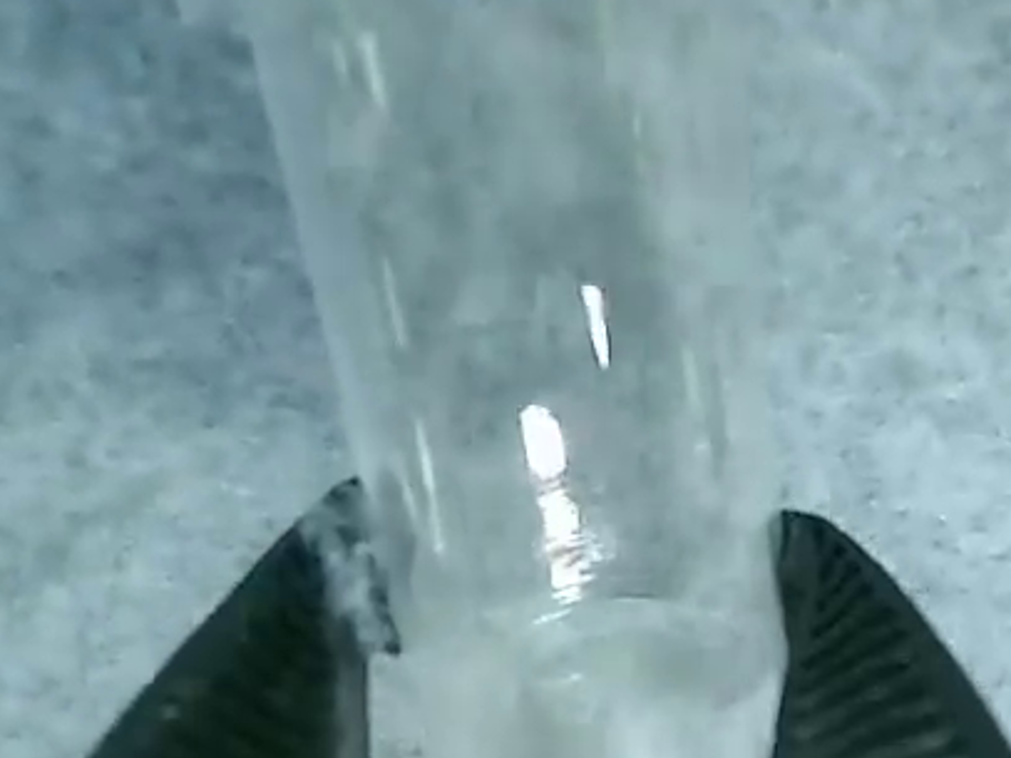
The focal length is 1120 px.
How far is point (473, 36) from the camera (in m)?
0.105
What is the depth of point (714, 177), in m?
0.118
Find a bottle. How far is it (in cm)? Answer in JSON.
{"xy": [495, 53], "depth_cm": 10.6}
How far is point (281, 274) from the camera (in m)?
0.125
